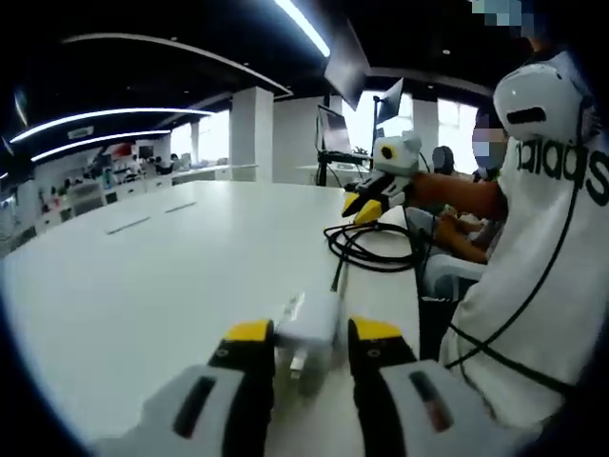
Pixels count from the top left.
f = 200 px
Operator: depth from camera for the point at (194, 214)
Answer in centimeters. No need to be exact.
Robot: The camera is 43 cm from the point at (194, 214).
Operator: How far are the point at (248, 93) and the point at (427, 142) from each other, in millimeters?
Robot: I'd say 4287 mm.
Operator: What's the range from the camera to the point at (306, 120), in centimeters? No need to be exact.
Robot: It's 479 cm away.
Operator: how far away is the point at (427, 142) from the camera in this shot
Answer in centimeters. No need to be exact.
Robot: Close to 376 cm.
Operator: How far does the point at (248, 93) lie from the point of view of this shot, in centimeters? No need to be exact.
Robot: Its depth is about 372 cm.
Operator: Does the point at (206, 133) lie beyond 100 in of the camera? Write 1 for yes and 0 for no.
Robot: 1
